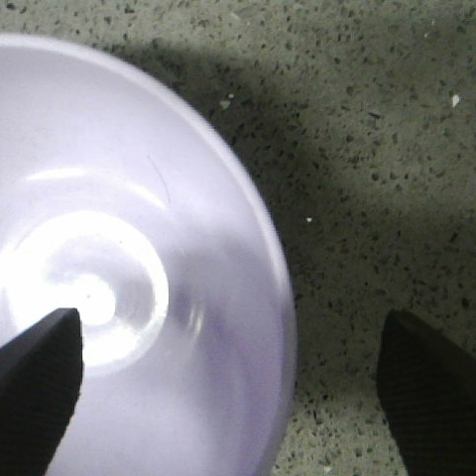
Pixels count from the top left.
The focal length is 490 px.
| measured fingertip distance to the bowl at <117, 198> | 0.065 m |
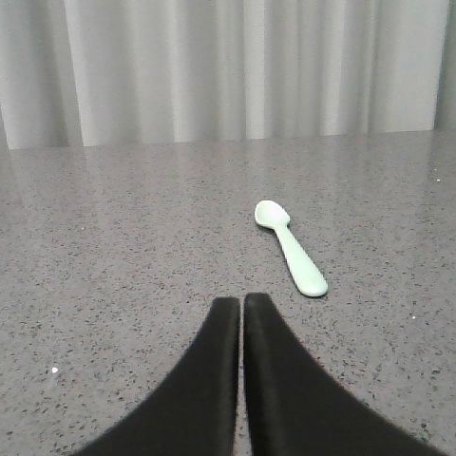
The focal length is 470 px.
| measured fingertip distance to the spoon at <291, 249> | 0.273 m |
